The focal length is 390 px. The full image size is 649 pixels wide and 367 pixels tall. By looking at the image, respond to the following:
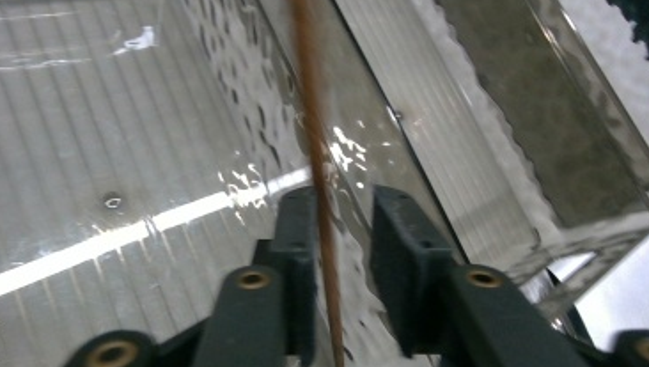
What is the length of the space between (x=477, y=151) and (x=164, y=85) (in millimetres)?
226

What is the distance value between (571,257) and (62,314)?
27.2 cm

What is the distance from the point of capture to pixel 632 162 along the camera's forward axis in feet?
0.837

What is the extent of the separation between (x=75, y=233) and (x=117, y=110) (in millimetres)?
66

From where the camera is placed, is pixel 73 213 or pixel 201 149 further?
pixel 201 149

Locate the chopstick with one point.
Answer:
(314, 139)

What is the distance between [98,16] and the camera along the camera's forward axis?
0.209 m

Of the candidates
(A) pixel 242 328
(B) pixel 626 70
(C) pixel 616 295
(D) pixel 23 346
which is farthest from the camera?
(B) pixel 626 70

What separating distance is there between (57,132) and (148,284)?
8.6cm

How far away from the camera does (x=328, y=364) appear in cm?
18.7

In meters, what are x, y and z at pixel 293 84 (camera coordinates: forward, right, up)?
(0.159, -0.013, 0.041)

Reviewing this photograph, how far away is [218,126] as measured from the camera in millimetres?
216

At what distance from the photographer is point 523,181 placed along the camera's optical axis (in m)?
0.300

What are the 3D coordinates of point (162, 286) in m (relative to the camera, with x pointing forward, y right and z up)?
(0.176, -0.076, -0.048)

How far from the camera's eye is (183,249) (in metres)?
0.186

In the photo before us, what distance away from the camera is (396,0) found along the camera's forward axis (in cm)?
31.8

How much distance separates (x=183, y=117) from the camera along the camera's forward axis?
20.9 centimetres

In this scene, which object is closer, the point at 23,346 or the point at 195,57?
the point at 23,346
